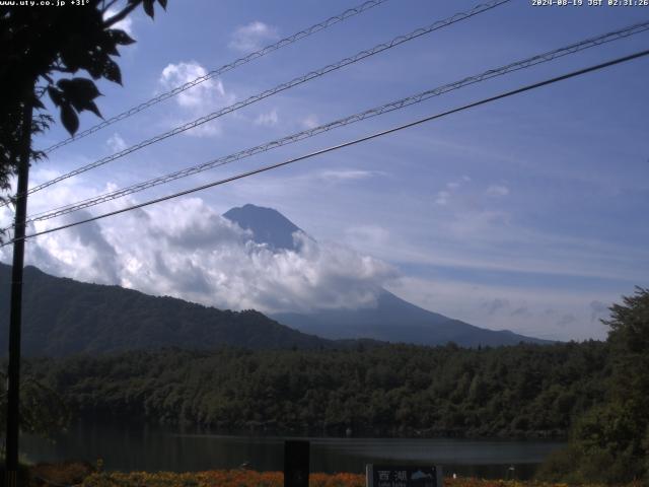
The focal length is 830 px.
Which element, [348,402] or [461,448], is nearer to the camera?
[461,448]

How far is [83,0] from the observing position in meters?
4.27

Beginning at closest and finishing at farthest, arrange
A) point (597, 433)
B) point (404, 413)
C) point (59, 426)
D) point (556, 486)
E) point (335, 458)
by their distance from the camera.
point (556, 486) → point (59, 426) → point (597, 433) → point (335, 458) → point (404, 413)

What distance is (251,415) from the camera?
74250 mm

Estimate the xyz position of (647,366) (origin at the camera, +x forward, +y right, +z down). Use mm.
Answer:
(28422, 11040, 4212)

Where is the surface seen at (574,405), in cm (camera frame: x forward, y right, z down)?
(6241, 1876, 1214)

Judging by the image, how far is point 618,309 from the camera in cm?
2989

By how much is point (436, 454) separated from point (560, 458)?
12.0 meters

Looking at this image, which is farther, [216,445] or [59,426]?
[216,445]

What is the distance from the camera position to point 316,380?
7794cm

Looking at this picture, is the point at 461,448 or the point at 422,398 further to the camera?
the point at 422,398

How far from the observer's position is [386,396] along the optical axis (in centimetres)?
7619

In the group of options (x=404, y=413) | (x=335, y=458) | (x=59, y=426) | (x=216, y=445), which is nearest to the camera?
(x=59, y=426)

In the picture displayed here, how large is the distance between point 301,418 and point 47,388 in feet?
171

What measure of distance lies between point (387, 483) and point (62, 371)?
68094 mm

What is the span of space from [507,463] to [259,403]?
134 feet

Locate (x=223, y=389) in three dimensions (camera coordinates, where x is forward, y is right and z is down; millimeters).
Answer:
(78688, -9549, 13771)

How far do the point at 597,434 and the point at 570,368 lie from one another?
40177mm

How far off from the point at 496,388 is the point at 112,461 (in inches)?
1710

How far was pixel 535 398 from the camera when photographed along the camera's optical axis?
67625 mm

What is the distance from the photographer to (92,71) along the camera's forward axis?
4402mm

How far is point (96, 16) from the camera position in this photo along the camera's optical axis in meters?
4.18

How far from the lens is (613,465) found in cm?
2742
